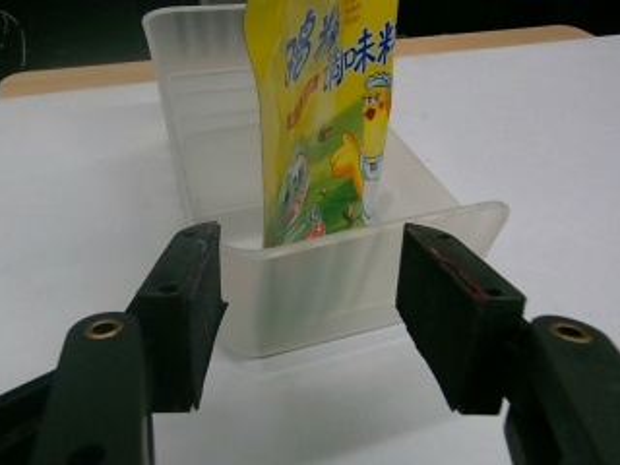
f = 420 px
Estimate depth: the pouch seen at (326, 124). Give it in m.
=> 0.193
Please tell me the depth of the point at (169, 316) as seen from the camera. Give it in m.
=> 0.071
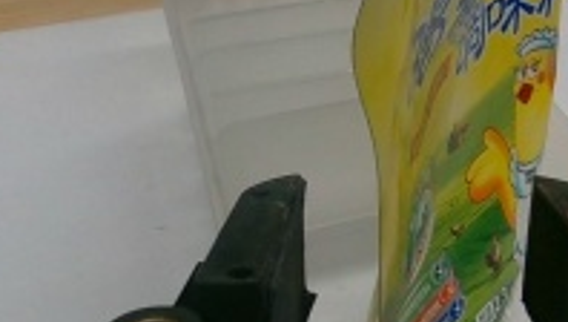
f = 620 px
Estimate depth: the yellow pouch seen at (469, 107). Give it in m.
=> 0.170
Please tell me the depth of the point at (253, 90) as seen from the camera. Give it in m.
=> 0.264
